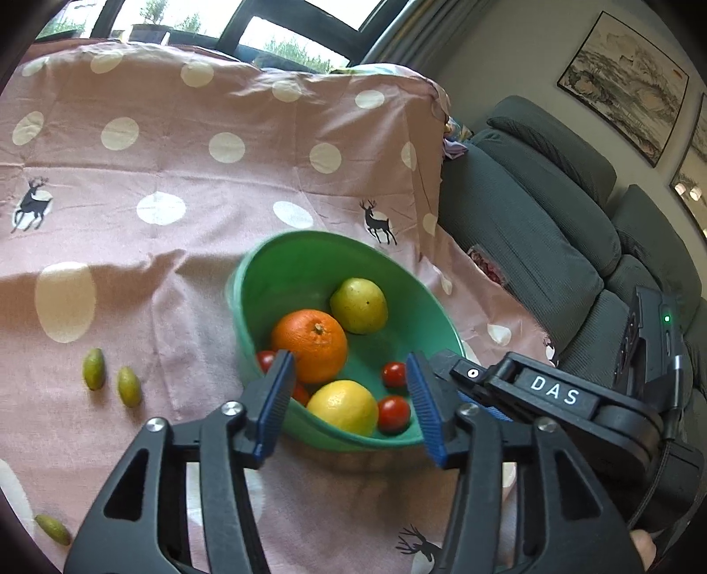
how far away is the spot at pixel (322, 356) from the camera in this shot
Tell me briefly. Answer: 18.6 cm, roughly.
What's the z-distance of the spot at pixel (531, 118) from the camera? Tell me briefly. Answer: That's 66.8 cm.
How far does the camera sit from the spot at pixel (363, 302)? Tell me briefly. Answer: 24.8 cm, roughly.
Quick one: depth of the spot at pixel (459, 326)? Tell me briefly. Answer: Its depth is about 43.4 cm.
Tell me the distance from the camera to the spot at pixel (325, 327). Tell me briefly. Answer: Close to 19.8 cm.
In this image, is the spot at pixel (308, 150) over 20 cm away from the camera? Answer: yes
